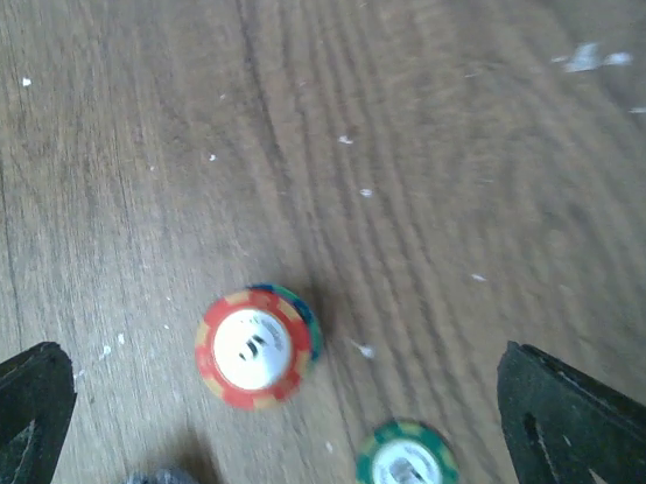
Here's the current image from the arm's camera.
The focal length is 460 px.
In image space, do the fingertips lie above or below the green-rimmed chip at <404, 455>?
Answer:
above
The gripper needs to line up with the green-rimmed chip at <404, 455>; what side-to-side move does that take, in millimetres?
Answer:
49 mm to the right
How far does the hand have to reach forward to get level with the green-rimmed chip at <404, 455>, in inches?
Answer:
2.1 in
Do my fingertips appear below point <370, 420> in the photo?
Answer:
no
